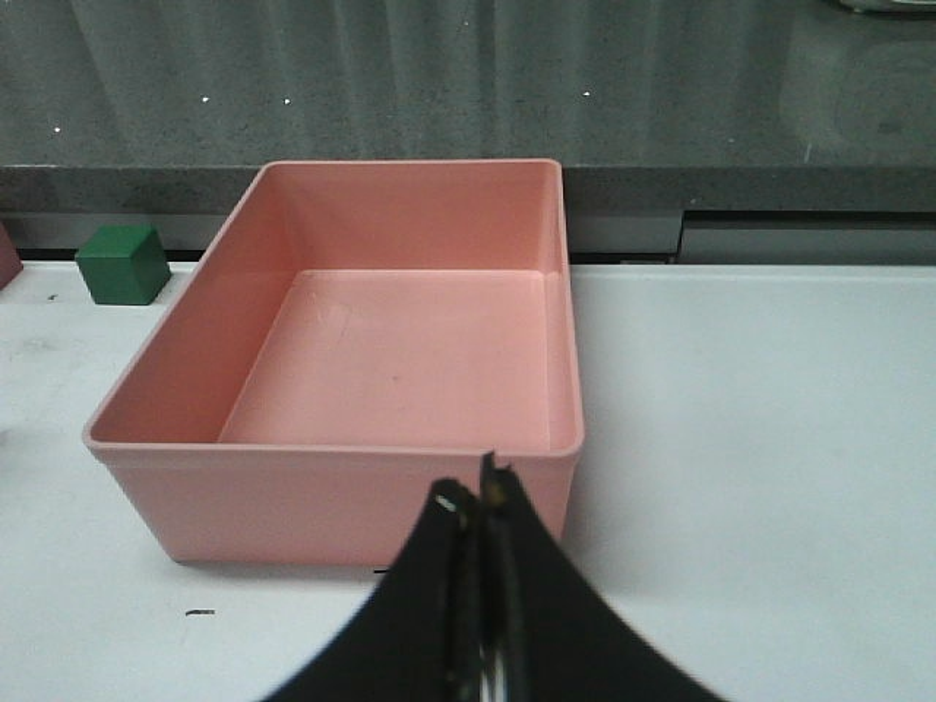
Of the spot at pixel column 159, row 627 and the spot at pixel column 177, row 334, the spot at pixel column 177, row 334 is higher.
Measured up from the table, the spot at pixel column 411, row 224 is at 5.0 centimeters.
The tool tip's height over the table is 24.9 centimeters.
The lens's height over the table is 34.6 centimeters.
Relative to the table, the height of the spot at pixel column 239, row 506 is 5.8 centimeters.
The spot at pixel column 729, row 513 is 0.0 centimeters above the table.
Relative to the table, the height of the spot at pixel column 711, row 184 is 7.7 centimeters.
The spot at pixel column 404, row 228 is 4.7 centimeters above the table.
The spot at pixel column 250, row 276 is 5.9 centimeters above the table.
